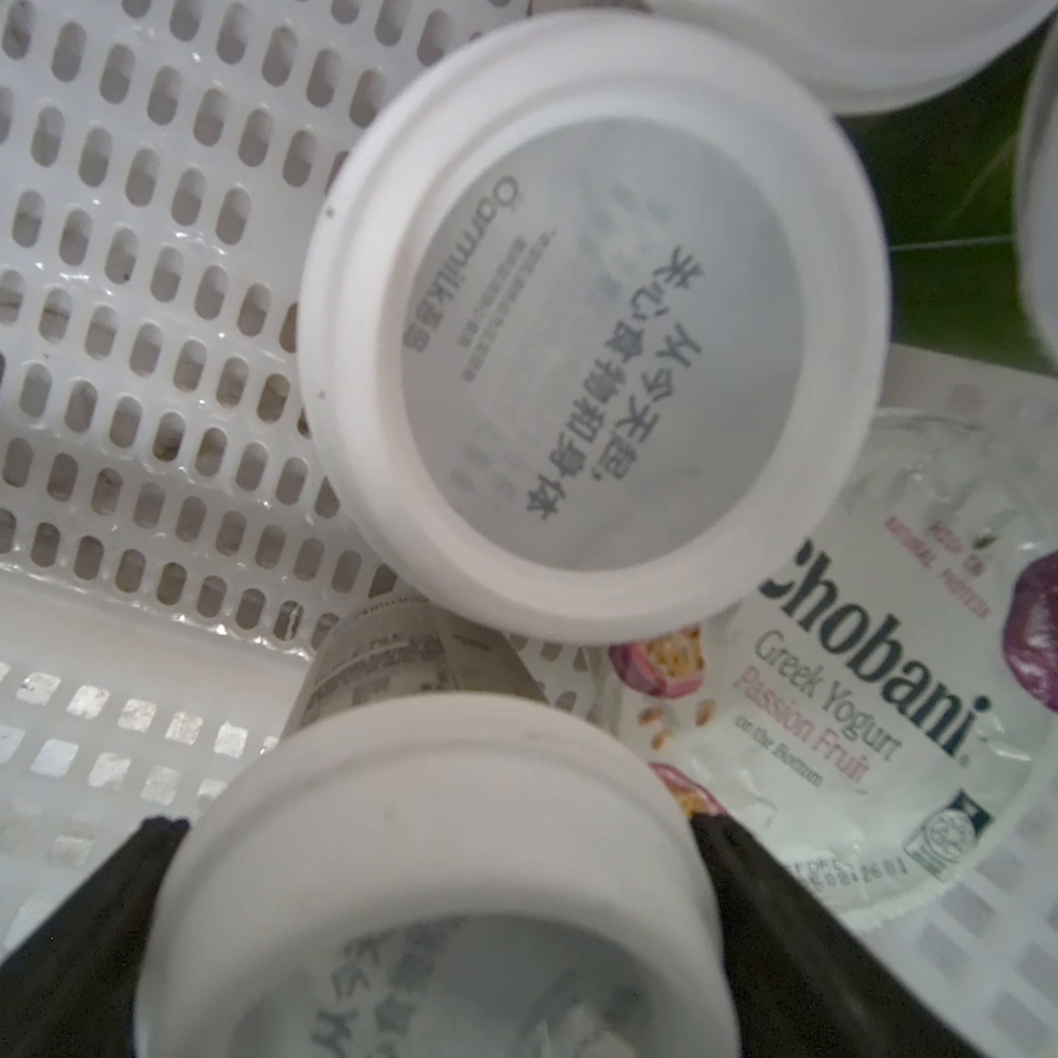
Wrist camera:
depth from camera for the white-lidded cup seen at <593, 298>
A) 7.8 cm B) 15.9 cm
A
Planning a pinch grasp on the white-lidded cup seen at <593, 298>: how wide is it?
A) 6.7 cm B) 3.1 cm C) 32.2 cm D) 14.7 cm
A
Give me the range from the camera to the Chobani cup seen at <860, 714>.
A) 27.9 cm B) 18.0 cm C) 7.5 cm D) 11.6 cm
D
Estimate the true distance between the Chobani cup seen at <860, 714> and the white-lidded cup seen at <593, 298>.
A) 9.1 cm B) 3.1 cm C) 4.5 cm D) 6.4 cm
A
